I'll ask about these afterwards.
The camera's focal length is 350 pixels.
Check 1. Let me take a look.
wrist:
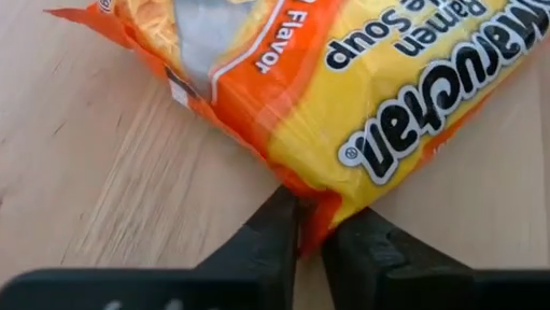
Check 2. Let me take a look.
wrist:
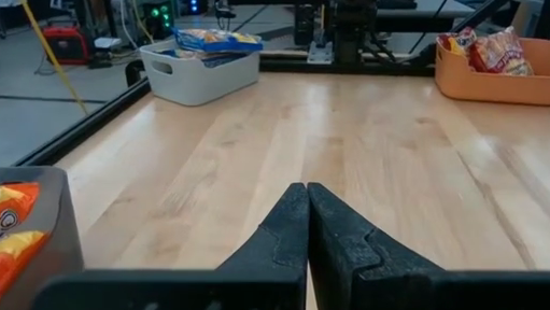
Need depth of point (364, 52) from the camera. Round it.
72 centimetres

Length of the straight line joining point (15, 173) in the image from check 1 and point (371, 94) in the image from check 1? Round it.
11 centimetres

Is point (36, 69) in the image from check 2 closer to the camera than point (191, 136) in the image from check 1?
no

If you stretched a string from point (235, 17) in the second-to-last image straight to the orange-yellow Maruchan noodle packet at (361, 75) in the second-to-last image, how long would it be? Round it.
4 centimetres

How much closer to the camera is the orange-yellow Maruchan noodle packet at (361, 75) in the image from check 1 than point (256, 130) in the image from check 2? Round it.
40 centimetres

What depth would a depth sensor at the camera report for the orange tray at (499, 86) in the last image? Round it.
54 centimetres

